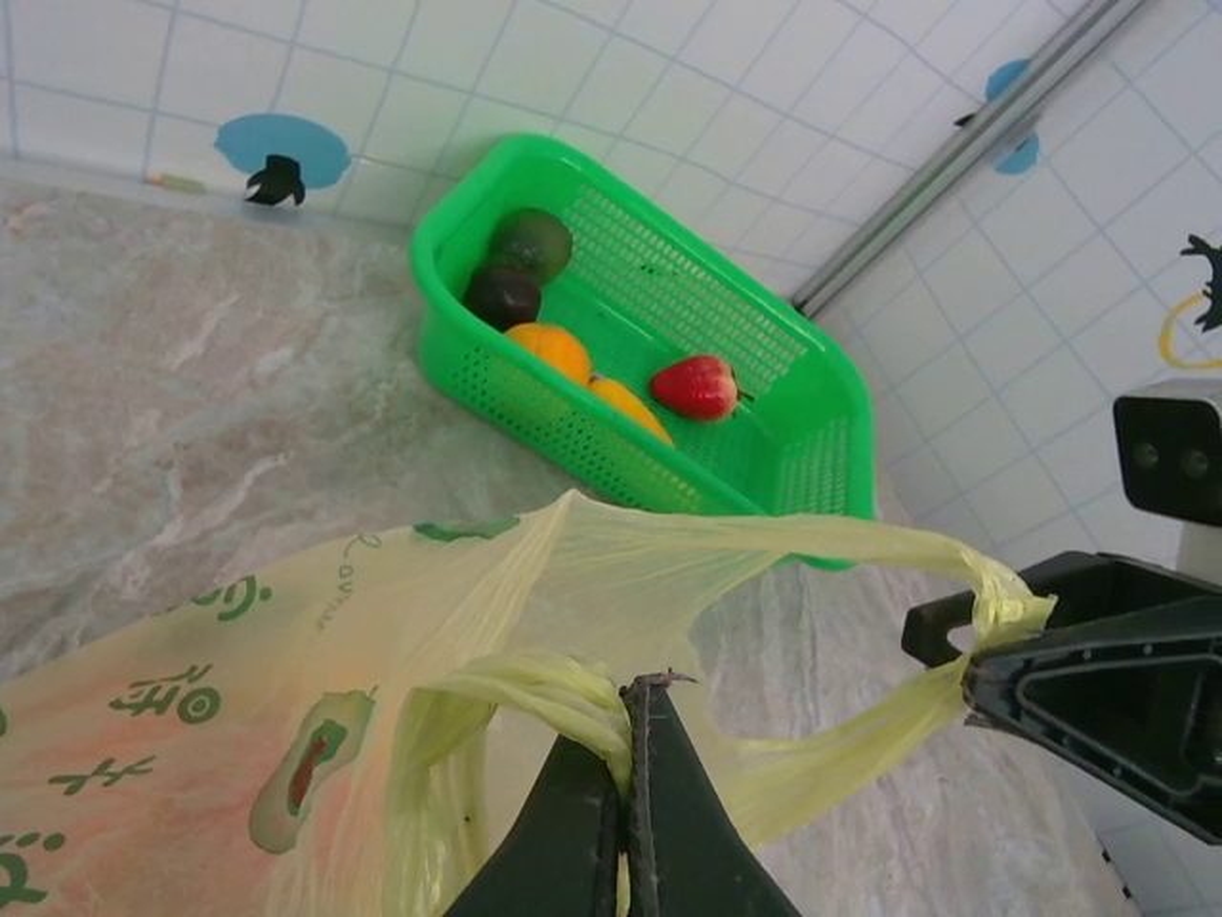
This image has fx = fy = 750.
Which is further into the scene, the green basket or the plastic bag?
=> Comparing the green basket with the plastic bag, the object at greater depth is the green basket.
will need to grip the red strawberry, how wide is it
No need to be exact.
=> To fit around the red strawberry, the fingers should spread 6 centimetres.
